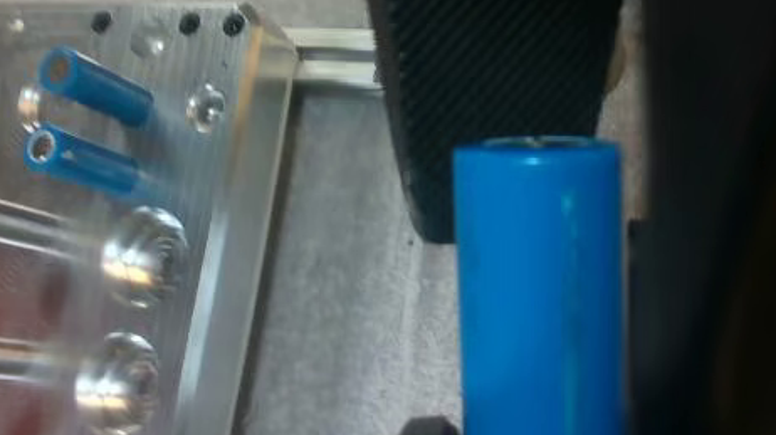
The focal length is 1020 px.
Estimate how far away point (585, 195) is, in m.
0.082
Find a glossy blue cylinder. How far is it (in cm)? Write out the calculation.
Location: (56, 153)
Edge pixels: (25, 142), (137, 179)
Size in pixels = sqrt((137 - 25)**2 + (179 - 142)**2) = 118 px
Actual size ~ 4.8 cm
Depth = focal length * actual size / size in pixels = 1020 * 4.8 / 118 = 41.5 cm
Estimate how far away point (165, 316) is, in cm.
41.5
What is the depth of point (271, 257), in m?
0.470
